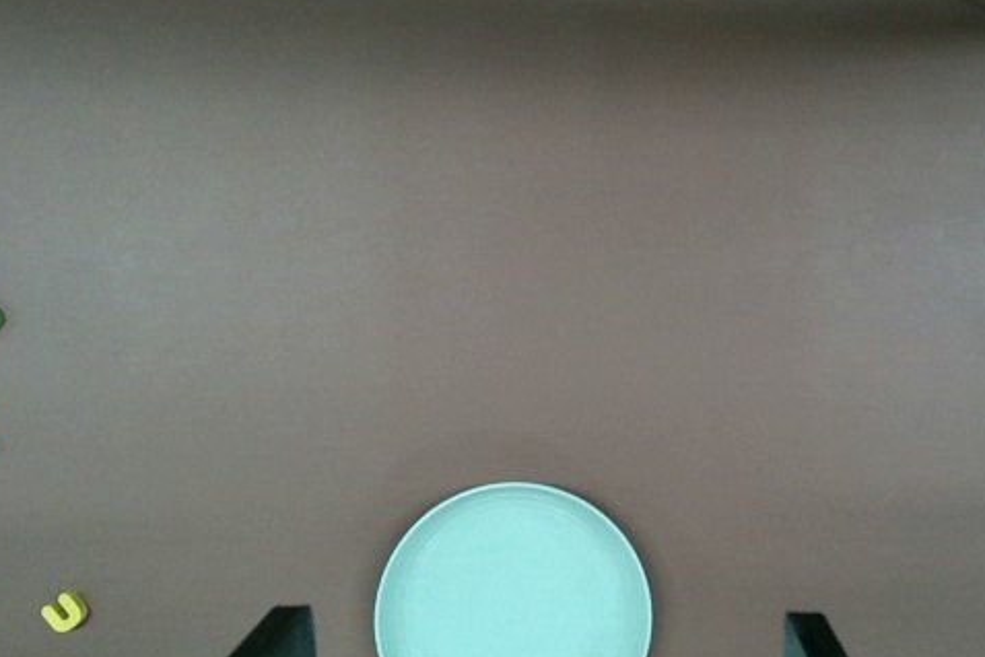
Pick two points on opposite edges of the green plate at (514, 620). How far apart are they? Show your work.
True size: about 20.1 cm
Edge pixels: (374, 619), (654, 619)
Apparent size = 654 - 374 = 280 px
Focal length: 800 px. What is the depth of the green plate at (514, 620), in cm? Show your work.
Depth = focal length * true size / apparent size = 800 * 20.1 / 280 = 57.4 cm
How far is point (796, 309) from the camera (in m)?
0.610
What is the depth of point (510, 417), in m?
0.596
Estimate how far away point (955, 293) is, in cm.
61.7
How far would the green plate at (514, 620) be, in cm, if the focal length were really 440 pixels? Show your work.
Depth = focal length * true size / apparent size = 440 * 20.1 / 280 = 31.6 cm
